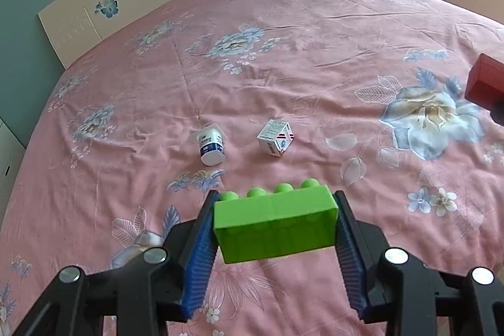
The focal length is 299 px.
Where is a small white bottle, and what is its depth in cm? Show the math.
Location: (211, 145)
Opposite edges: (208, 126), (216, 164)
Size in the image = √((216 - 208)² + (164 - 126)²) = 39 px
True size ≈ 8.4 cm
Distance from the camera = focal length · true size / size in the image = 299 · 8.4 / 39 = 64.4 cm
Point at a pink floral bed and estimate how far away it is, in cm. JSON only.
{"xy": [324, 54], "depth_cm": 81.0}
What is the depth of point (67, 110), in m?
1.19
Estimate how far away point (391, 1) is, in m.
0.95
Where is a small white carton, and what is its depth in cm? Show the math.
Location: (276, 138)
Opposite edges: (265, 152), (287, 122)
Size in the image = √((287 - 265)² + (152 - 122)²) = 37 px
True size ≈ 7.2 cm
Distance from the camera = focal length · true size / size in the image = 299 · 7.2 / 37 = 58.2 cm
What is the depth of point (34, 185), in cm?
79.4
